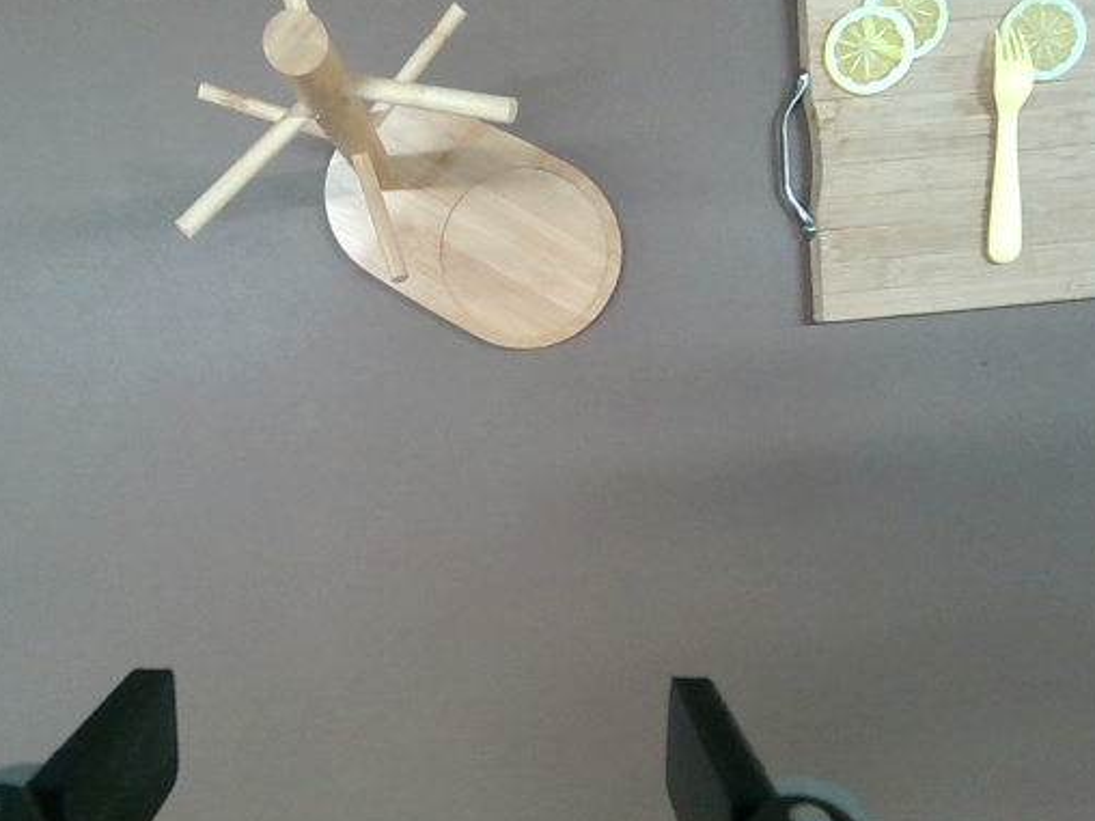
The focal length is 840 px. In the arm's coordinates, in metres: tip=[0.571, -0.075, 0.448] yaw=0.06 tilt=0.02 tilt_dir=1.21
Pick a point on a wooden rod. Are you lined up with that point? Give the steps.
Wooden rod: pixel (363, 162)
Going straight down, the gripper lands at: (457, 452)
Gap right in the image ~ -0.046 m
Gap up in the image ~ 0.179 m
Image right, in the arm's axes = (cos(yaw), sin(yaw)) = (cos(0.06), sin(0.06)) = (0.998, 0.060)
Image up, in the arm's axes = (-sin(yaw), cos(yaw)) = (-0.060, 0.998)
Move = gap right * image right + gap up * image up = -0.046 * (0.998, 0.060) + 0.179 * (-0.060, 0.998) = (-0.057, 0.176) m
Goal = tip + move = (0.571, -0.075) + (-0.057, 0.176) = (0.514, 0.101) m
Length of the move = sqrt((-0.057)**2 + 0.176**2) = 0.185 m
Lined up (within 0.02 m)? 0.185 >= 0.02, so no
